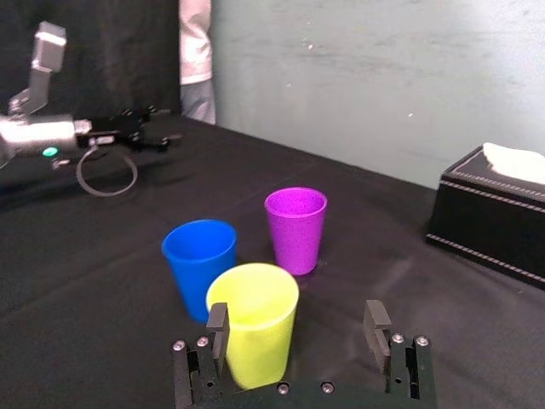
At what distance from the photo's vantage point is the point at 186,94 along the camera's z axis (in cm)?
111.8

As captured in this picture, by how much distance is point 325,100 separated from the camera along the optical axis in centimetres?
94.8

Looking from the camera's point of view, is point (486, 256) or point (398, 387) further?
point (486, 256)

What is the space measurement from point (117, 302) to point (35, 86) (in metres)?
0.300

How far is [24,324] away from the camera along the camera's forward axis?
1.056 ft

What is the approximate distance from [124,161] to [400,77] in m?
0.640

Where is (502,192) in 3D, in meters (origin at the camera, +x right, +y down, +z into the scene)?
(0.228, -0.017, 0.334)

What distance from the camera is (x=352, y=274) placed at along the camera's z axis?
371mm

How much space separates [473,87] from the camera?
674 mm

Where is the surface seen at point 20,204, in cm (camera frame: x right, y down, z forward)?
(-41.2, -0.9, 53.6)

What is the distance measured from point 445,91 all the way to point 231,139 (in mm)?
486

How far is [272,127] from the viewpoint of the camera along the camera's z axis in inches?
45.03

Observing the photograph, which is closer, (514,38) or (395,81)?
(514,38)

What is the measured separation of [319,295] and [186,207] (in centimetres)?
26.6

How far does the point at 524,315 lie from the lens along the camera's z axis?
12.32 inches

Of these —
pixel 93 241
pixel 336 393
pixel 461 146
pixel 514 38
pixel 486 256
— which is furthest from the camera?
pixel 461 146

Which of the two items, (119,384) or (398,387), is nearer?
(398,387)

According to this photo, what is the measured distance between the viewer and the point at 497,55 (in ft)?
2.062

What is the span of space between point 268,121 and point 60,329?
37.30 inches

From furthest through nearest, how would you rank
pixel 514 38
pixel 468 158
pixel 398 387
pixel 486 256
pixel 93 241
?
pixel 514 38 → pixel 93 241 → pixel 468 158 → pixel 486 256 → pixel 398 387

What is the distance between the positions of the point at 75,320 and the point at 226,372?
0.165 metres

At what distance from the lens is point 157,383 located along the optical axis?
0.266m

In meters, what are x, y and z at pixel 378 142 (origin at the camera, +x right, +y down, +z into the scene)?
(0.268, -0.176, 0.875)
